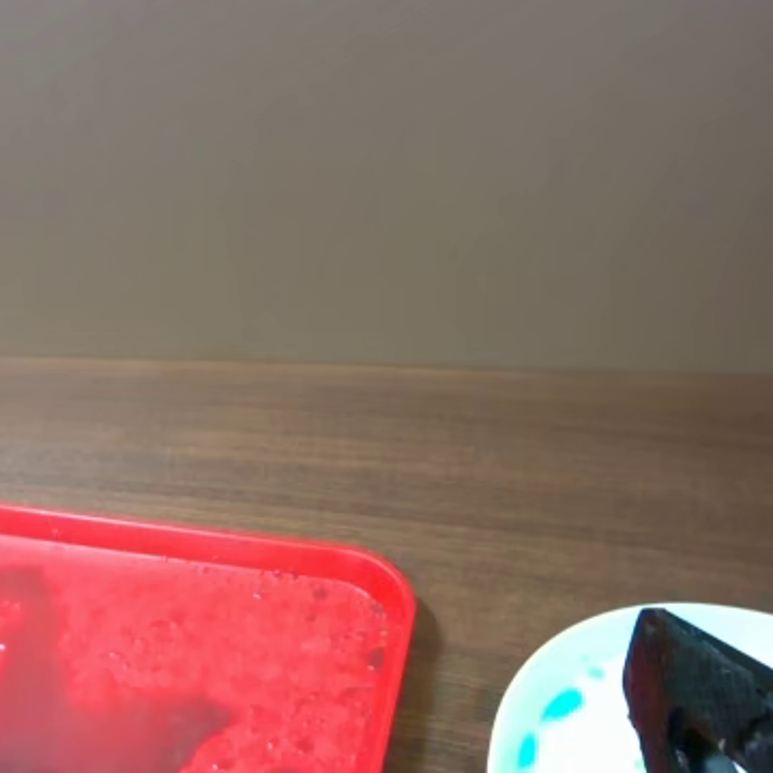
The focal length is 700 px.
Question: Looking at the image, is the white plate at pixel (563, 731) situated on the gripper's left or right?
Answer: Right.

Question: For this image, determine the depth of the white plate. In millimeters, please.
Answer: ~272 millimetres.

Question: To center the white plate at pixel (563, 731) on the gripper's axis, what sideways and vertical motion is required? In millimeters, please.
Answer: 106 millimetres right and 166 millimetres down.

